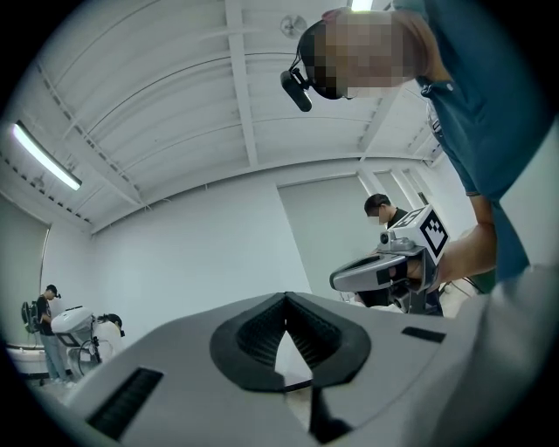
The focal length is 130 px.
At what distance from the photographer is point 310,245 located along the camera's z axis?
5.455ft

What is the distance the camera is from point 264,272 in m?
1.414

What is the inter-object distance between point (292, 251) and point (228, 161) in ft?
5.207

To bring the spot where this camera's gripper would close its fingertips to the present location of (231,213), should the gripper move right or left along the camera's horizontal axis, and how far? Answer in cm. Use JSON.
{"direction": "left", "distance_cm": 65.9}

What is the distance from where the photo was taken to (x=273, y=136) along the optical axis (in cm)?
159.9

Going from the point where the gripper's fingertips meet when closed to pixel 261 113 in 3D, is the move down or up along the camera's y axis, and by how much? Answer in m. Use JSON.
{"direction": "up", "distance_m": 1.372}

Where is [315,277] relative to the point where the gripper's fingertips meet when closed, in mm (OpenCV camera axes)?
(421, 580, 1404)

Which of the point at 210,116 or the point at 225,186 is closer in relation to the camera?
the point at 210,116

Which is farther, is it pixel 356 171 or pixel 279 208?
pixel 356 171

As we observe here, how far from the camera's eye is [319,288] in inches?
57.57

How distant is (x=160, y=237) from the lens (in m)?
1.509

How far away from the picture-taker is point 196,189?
1.791 m

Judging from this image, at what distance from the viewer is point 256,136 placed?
1.539 meters

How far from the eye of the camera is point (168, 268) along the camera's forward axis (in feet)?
4.506

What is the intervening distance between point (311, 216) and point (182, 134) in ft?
6.673

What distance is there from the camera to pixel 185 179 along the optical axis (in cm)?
166.9

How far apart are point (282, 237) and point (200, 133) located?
5.535 feet

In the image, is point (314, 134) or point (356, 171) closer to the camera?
point (314, 134)

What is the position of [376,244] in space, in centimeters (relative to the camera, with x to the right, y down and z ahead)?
(143.8, 28.2, 172.2)

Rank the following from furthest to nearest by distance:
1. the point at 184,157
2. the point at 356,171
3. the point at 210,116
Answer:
the point at 356,171
the point at 184,157
the point at 210,116

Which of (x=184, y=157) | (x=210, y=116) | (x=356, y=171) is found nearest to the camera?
(x=210, y=116)

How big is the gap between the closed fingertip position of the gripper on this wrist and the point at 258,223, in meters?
1.558

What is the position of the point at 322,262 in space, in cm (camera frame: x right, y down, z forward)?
(53.4, 46.9, 158.9)

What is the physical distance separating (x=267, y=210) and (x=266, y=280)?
2.842 feet

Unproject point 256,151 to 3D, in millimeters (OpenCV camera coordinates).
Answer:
(-351, -1081, 1760)

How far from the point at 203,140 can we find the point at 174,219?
1.171 meters

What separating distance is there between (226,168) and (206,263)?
1.315 metres
